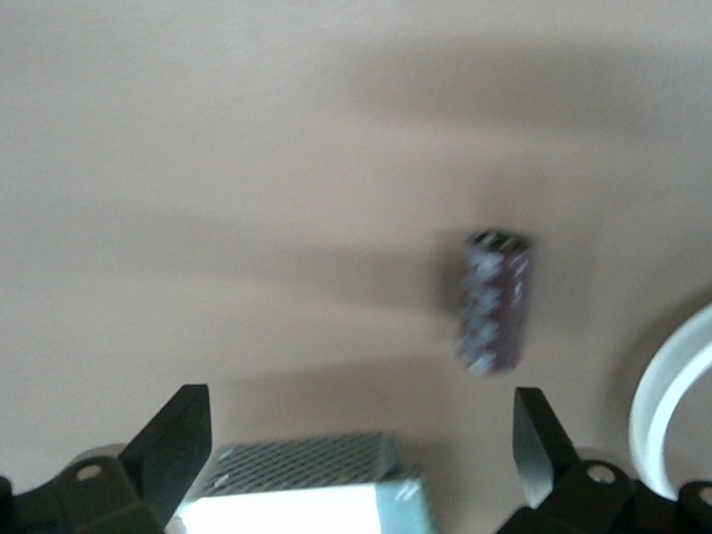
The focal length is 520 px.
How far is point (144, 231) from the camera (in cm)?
26.7
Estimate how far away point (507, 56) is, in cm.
22.7
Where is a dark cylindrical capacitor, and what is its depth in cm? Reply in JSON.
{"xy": [494, 306], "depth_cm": 24.0}
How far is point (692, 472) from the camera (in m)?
0.284
